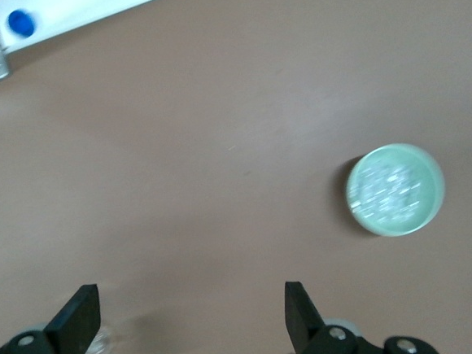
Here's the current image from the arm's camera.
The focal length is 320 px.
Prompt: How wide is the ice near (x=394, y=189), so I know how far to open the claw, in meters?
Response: I'd estimate 0.111 m.

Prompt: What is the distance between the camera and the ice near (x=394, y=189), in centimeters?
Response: Its depth is about 49.1 cm.

